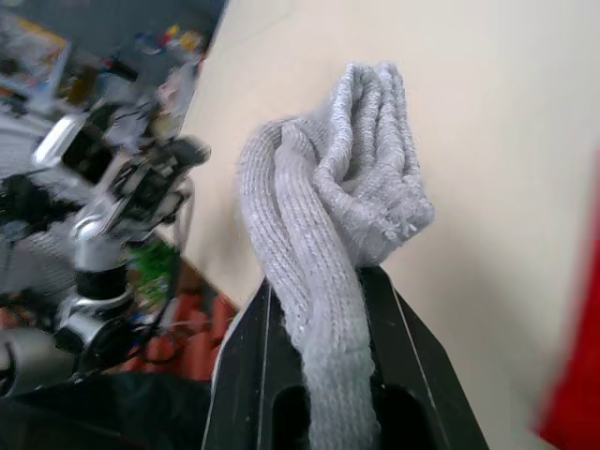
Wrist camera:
nearest pick (the spot at pixel (259, 229), the spot at pixel (559, 411)) ... the spot at pixel (259, 229)
depth gap the spot at pixel (46, 203) vs the spot at pixel (268, 225) ... 296 millimeters
measured depth of the bundled socks @ (337, 205) ... 71 millimeters
the spot at pixel (289, 123) vs the spot at pixel (42, 331) nearer ... the spot at pixel (289, 123)
